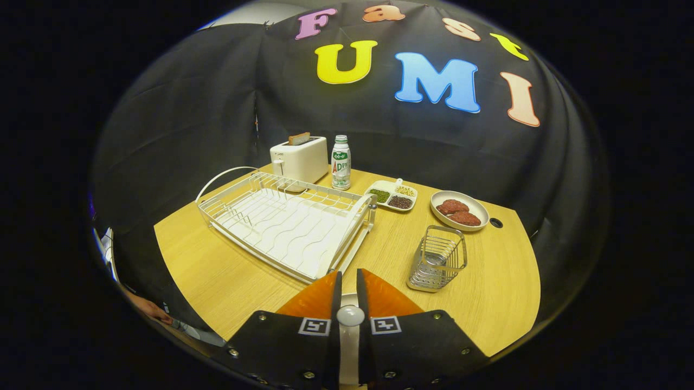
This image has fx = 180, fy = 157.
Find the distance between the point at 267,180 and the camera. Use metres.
around 0.549 meters
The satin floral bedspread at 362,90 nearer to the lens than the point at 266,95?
not in frame
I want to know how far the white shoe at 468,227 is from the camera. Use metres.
not visible
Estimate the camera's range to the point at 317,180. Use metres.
around 0.598 meters
